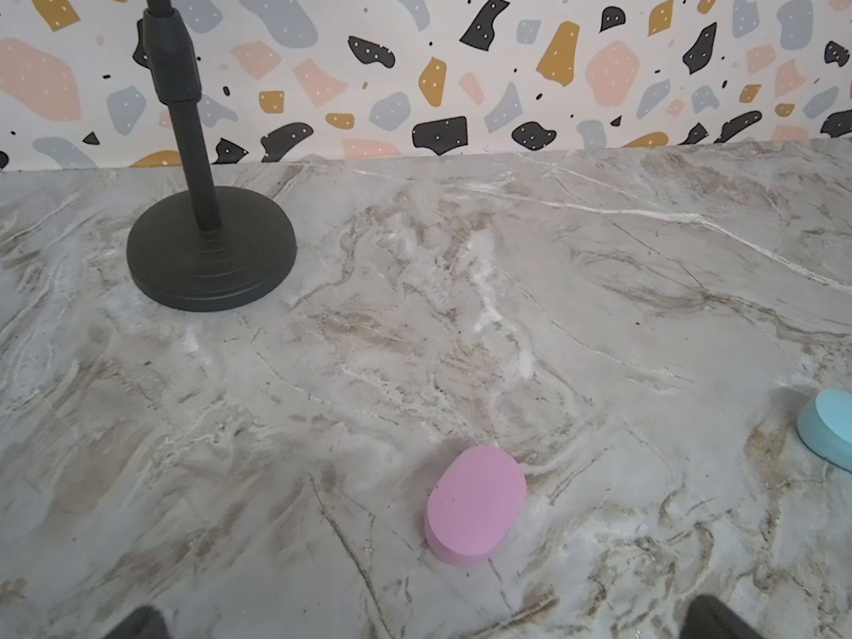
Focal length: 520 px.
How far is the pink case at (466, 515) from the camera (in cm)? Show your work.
Real size ≈ 6.0 cm
Endpoints: (438, 557), (508, 455)
Apparent size = √((508 - 438)² + (557 - 455)²) = 124 px
Distance from the camera = focal length × real size / apparent size = 520 × 6.0 / 124 = 25.2 cm
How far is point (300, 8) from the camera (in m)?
0.407
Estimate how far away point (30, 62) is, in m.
0.389
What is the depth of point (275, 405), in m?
0.309
